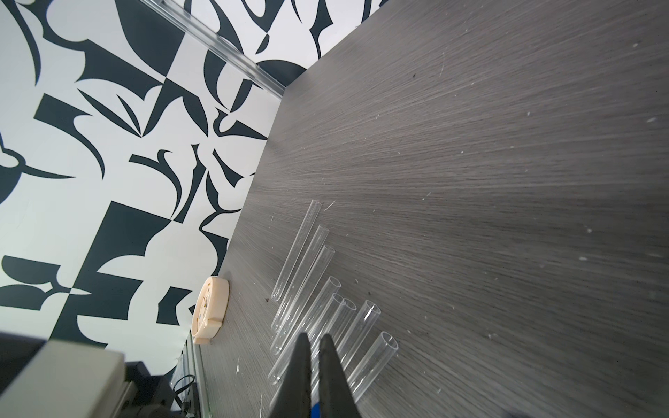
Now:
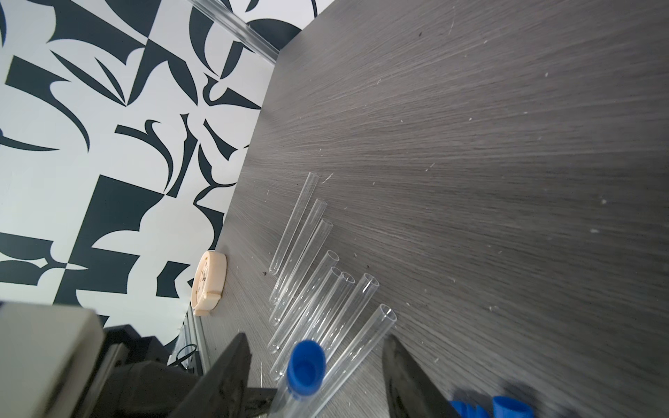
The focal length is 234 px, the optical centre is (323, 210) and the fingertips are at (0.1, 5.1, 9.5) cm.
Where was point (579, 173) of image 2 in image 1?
[564, 203]
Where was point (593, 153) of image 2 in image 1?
[576, 185]
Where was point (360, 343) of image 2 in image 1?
[361, 374]
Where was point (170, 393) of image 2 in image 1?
out of view
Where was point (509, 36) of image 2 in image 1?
[493, 79]
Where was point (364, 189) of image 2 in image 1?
[365, 216]
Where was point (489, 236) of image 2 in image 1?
[484, 263]
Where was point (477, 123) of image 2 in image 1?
[469, 155]
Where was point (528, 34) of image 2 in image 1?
[510, 78]
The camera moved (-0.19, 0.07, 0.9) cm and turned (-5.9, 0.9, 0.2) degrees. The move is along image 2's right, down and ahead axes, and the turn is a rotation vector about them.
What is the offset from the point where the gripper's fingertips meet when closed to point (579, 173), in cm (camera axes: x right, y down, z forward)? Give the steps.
In image 1: (564, 203)
Lens distortion: small
Corrected for the turn = (564, 203) rotated by (5.9, -0.9, -0.2) degrees = (558, 178)
Disparity in x = 558 - 579 = -21 px
Pixels from centre = 558 - 323 = 235 px
Depth = (focal length * move right - pixels from centre * move ahead) / disparity = (234 * (-0.19) - 235 * 0.9) / (-21) = (-44.46 - 211.5) / (-21) = -255.96 / (-21) = 12.2 cm
Right of the camera = (x - centre x) * depth / focal length = (579 - 323) * 12.2 / 234 = 13.3 cm
Down from the camera = (y - centre y) * depth / focal length = (173 - 210) * 12.2 / 234 = -1.9 cm
Offset = (right, down, depth) - fingertips = (13.3, -1.9, 12.2) - (0.1, 5.1, 9.5) = (13.2, -7.0, 2.7) cm
Is that point where the fingertips would close? no
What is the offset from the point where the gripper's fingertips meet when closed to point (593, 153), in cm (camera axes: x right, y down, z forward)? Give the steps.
In image 1: (576, 185)
Lens distortion: small
Corrected for the turn = (576, 185) rotated by (5.9, -0.9, -0.2) degrees = (572, 160)
Disparity in x = 572 - 593 = -21 px
Pixels from centre = 572 - 323 = 249 px
Depth = (focal length * move right - pixels from centre * move ahead) / disparity = (234 * (-0.19) - 249 * 0.9) / (-21) = (-44.46 - 224.1) / (-21) = -268.56 / (-21) = 12.8 cm
Right of the camera ≈ 14.9 cm
Down from the camera ≈ -3.0 cm
Offset = (right, down, depth) - fingertips = (14.9, -3.0, 12.8) - (0.1, 5.1, 9.5) = (14.8, -8.1, 3.3) cm
Is that point where the fingertips would close? no
